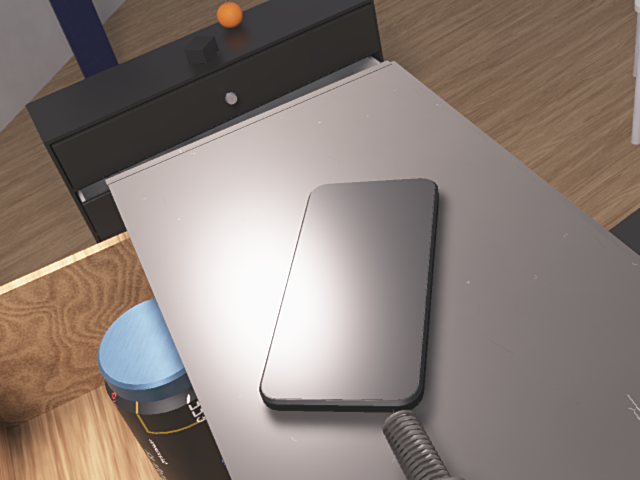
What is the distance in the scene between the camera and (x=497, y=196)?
17.11 inches

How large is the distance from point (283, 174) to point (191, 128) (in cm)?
142.1

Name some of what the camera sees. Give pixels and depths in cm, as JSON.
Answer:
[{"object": "phone", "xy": [356, 301], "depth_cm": 38.6}]

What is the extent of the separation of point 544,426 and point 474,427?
1.12 inches

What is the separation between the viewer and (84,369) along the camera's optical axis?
1.920ft

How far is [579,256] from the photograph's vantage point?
15.32 inches

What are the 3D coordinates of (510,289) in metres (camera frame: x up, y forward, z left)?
(-0.024, 0.382, -0.093)

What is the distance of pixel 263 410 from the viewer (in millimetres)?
359

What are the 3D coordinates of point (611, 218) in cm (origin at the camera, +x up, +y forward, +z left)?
(6.0, 218.4, -81.6)

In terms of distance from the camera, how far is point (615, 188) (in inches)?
89.37

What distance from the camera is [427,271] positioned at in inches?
15.42

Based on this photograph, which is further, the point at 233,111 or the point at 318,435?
the point at 233,111

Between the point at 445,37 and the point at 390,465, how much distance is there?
296.6cm

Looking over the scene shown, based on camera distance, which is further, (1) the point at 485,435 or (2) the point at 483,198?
(2) the point at 483,198

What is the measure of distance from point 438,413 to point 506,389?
32 mm

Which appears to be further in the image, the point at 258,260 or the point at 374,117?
the point at 374,117

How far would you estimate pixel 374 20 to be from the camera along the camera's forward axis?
195.9cm

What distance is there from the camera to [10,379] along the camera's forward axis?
56.2cm
